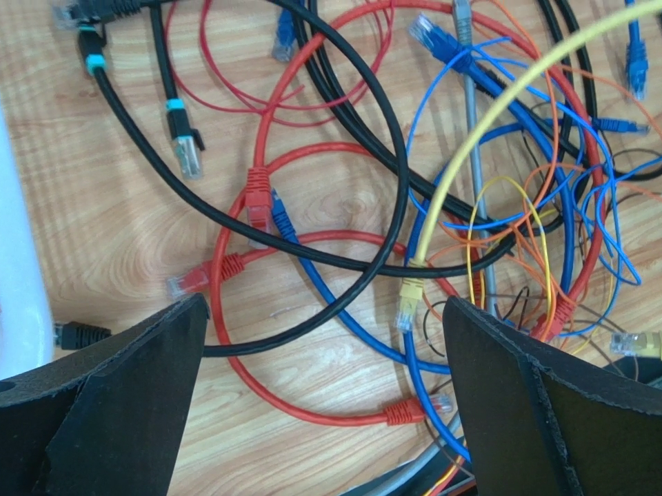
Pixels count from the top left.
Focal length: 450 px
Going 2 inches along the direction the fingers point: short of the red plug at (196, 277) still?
yes
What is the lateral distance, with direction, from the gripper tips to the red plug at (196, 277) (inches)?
left by 2.8 inches
